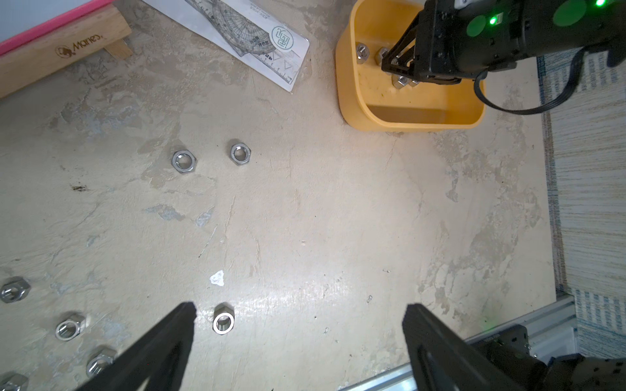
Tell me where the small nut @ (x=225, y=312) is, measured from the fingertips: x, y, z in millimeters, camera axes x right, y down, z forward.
(-92, 83, 159)
